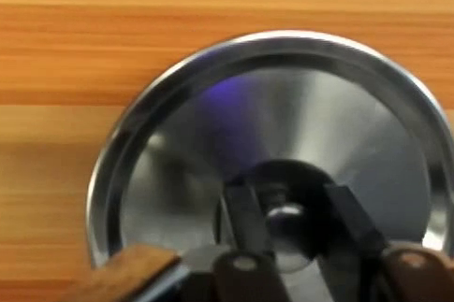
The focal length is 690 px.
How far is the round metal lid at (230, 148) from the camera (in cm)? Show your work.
True size ~ 9.2 cm
Edge pixels: (100, 154), (453, 139)
Size in the image = sqrt((453 - 100)**2 + (154 - 139)**2) = 353 px
Depth = focal length * true size / size in the image = 690 * 9.2 / 353 = 18.0 cm
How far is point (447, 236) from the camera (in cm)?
18.7
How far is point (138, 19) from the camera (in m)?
0.208
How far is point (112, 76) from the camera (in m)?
0.213
